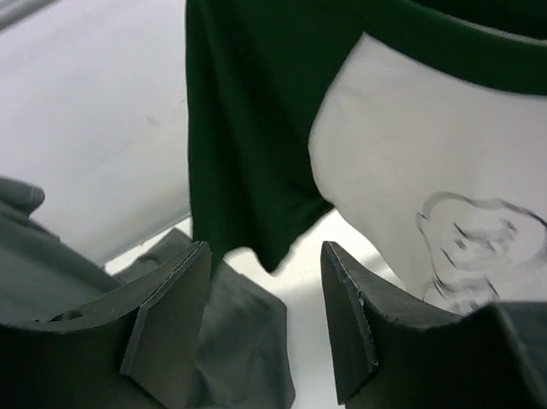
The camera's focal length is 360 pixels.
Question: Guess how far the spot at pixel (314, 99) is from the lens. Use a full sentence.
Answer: From the viewpoint of this photo, the spot at pixel (314, 99) is 226 millimetres away.

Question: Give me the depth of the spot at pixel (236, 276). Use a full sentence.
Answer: In camera coordinates, the spot at pixel (236, 276) has a depth of 631 millimetres.

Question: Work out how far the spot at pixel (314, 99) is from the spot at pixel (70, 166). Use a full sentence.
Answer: distance from the spot at pixel (314, 99) to the spot at pixel (70, 166) is roughly 568 millimetres

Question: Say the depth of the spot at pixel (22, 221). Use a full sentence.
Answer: The camera sees the spot at pixel (22, 221) at a depth of 445 millimetres.

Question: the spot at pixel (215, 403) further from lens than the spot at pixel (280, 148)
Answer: Yes.

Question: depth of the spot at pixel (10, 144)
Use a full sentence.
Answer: In this image, the depth of the spot at pixel (10, 144) is roughly 572 millimetres.

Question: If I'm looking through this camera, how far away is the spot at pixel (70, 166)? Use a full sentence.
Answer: From the viewpoint of this photo, the spot at pixel (70, 166) is 639 millimetres away.

